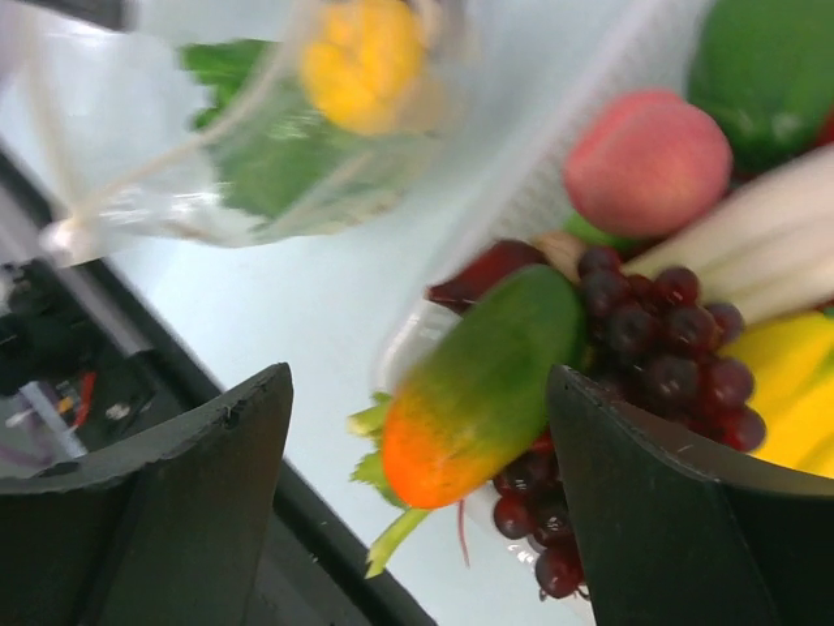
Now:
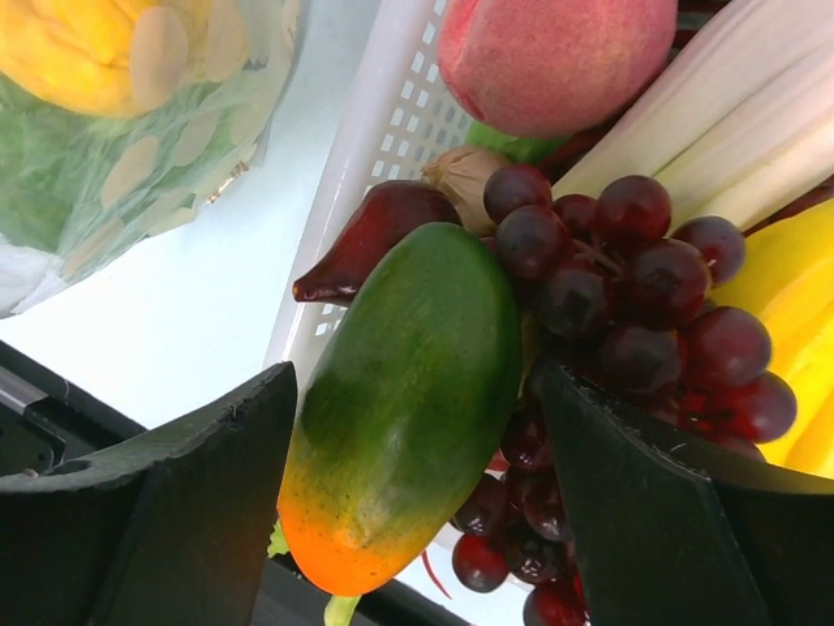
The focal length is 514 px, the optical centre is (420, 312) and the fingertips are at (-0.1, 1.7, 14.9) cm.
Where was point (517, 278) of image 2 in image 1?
[590, 313]
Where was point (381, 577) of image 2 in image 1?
[448, 488]
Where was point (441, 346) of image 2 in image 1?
[536, 336]
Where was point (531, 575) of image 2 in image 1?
[552, 529]
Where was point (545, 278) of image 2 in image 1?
[610, 315]
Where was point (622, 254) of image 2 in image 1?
[664, 311]
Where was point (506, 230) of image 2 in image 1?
[589, 280]
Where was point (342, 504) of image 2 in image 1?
[444, 423]
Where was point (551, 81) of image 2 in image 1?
[637, 199]
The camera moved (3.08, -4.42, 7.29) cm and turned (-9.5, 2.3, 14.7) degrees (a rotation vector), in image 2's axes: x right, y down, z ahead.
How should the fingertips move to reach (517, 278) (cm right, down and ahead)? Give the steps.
Same point in image 1: (590, 313)
Lens distortion: small
With the camera's turn undone = (590, 313) rotated by (9.5, -2.3, -14.7) degrees = (554, 187)
Shift in y = 187 - 278 = -91 px
Pixels from centre = 187 - 312 = -125 px
Depth = (focal length * move down - pixels from centre * move ahead) / shift = (514 * (-4.42) - (-125) * 7.29) / (-91) = (-2271.88 - (-911.25)) / (-91) = -1360.63 / (-91) = 15.0 cm
Right of the camera = (x - centre x) * depth / focal length = (517 - 420) * 15.0 / 514 = 2.8 cm
Down from the camera = (y - centre y) * depth / focal length = (278 - 312) * 15.0 / 514 = -1.0 cm
From the fingertips = (right, down, depth) - fingertips = (2.8, -1.0, 15.0) - (-0.1, 1.7, 14.9) = (2.9, -2.7, 0.1) cm
Between the fingers? no
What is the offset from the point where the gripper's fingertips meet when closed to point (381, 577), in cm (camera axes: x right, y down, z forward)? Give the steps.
Same point in image 1: (448, 488)
Lens distortion: small
With the camera's turn undone = (448, 488) rotated by (9.5, -2.3, -14.7) degrees = (458, 388)
Shift in y = 388 - 577 = -189 px
Pixels from centre = 388 - 312 = 76 px
Depth = (focal length * move down - pixels from centre * move ahead) / shift = (514 * (-4.42) - 76 * 7.29) / (-189) = (-2271.88 - 554.04) / (-189) = -2825.92 / (-189) = 15.0 cm
Right of the camera = (x - centre x) * depth / focal length = (381 - 420) * 15.0 / 514 = -1.1 cm
Down from the camera = (y - centre y) * depth / focal length = (577 - 312) * 15.0 / 514 = 7.7 cm
From the fingertips = (right, down, depth) - fingertips = (-1.1, 7.7, 15.0) - (-0.1, 1.7, 14.9) = (-1.0, 6.0, 0.1) cm
Between the fingers? no
